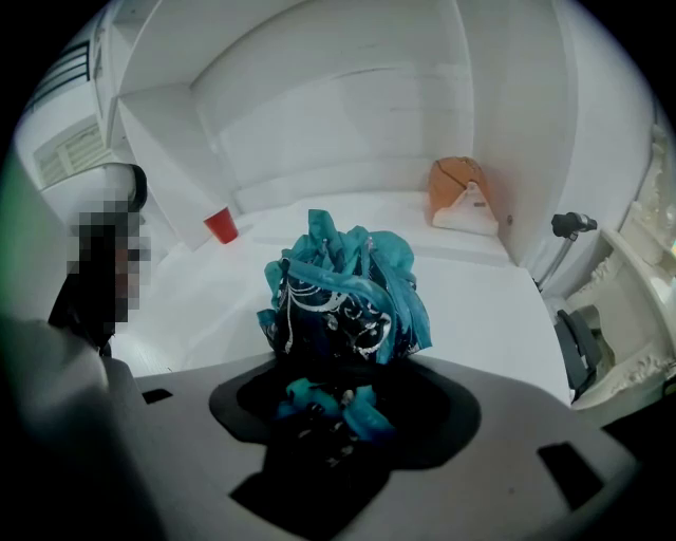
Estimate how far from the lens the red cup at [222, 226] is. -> 12.5 inches
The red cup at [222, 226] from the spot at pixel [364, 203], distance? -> 12.8 inches
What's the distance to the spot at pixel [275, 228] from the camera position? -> 12.8 inches
